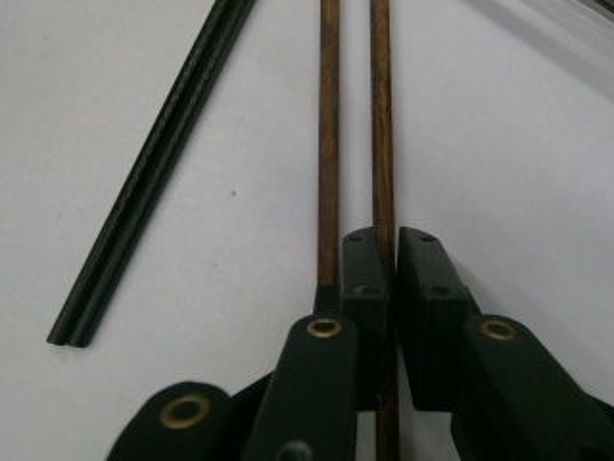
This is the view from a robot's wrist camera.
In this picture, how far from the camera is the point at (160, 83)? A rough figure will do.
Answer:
14 centimeters
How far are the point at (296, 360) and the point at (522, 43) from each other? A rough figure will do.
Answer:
14 centimeters
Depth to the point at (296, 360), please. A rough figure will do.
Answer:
6 centimeters
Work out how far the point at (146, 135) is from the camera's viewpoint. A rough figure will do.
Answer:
13 centimeters
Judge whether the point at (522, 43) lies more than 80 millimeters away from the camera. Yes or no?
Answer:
yes
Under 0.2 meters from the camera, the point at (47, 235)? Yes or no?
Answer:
yes
